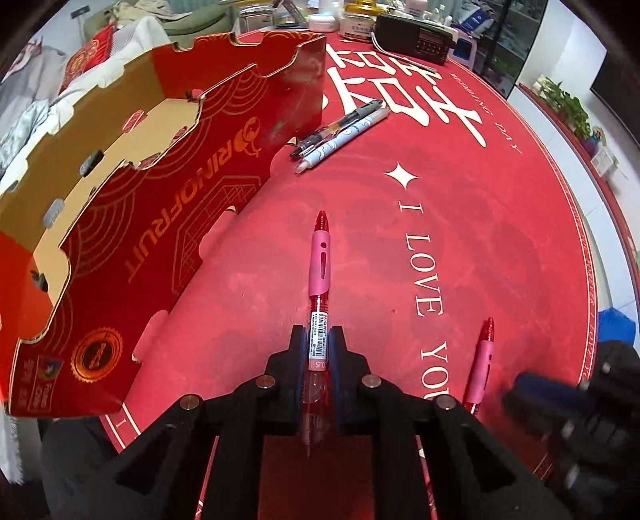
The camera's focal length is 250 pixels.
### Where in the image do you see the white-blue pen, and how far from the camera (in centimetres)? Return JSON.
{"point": [343, 138], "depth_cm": 17.9}

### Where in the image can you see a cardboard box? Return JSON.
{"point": [168, 159]}

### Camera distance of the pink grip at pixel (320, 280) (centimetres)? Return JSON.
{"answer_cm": 13.5}

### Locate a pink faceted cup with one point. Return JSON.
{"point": null}

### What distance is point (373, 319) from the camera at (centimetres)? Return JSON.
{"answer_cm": 13.3}

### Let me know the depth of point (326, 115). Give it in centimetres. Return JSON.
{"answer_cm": 20.4}

